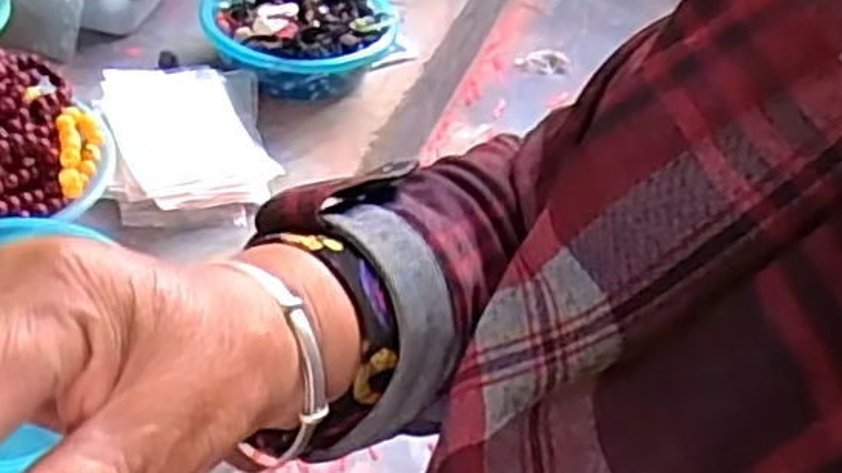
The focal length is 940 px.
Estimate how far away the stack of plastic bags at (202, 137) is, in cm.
96.2
